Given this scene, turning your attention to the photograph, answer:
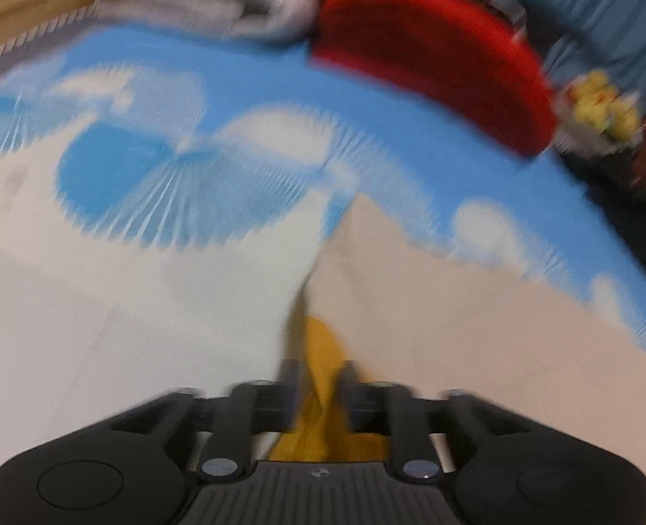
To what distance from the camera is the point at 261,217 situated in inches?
11.67

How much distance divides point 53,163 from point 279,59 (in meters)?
0.463

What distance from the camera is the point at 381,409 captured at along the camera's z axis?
9.4 cm

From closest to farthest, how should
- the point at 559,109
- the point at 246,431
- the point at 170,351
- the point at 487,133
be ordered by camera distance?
the point at 246,431, the point at 170,351, the point at 487,133, the point at 559,109

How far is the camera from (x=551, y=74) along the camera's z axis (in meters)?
1.352

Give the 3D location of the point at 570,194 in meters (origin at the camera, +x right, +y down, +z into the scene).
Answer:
(0.635, -0.186, 0.706)

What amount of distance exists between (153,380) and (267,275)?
116mm

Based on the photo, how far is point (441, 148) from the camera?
53.0 centimetres

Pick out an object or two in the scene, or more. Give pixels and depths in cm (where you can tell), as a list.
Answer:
- blue-and-white patterned bed cover (149, 277): 22.4 cm
- beige-and-mustard garment (492, 346)

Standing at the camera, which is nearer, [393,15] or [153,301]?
[153,301]

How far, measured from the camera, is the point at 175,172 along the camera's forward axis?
0.975 feet

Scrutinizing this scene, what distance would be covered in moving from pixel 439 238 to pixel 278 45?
54.1cm

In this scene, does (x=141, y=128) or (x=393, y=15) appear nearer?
(x=141, y=128)

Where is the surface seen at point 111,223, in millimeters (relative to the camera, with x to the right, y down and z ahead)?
(-171, -34, 240)

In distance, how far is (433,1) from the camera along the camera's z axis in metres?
0.472

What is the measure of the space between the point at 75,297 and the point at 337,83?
54.7 centimetres

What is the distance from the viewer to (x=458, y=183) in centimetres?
47.1

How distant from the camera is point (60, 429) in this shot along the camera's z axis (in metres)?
0.140
